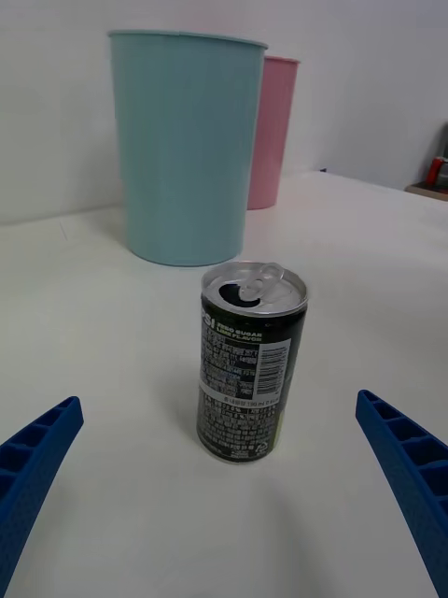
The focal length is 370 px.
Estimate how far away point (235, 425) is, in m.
0.19
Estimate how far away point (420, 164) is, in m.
1.44
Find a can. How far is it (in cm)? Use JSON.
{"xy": [248, 362], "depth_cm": 17.1}
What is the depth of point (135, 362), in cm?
28.0
